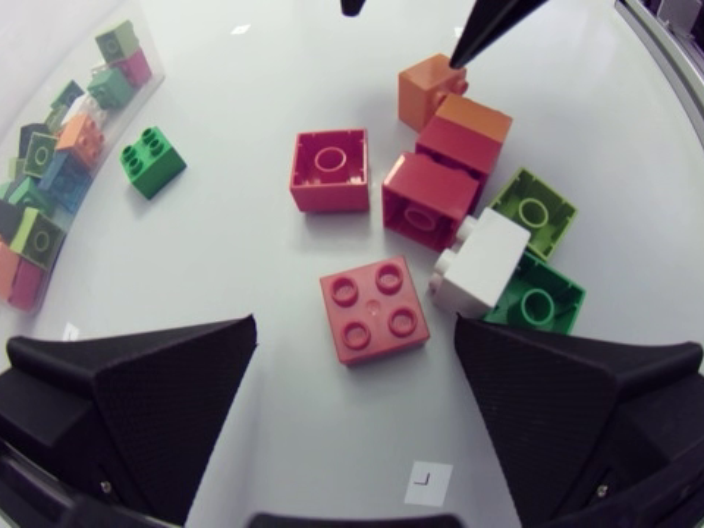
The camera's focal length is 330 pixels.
In the comparison between pixel (311, 250) and pixel (85, 175), the closer to the camera is pixel (311, 250).
In the comparison between pixel (572, 308) and pixel (169, 147), the closer to the camera is pixel (572, 308).
In the comparison between pixel (125, 223) and pixel (533, 192), the closer to the camera is pixel (533, 192).
From where the picture was taken, pixel (473, 405) is about 11.3 cm away.
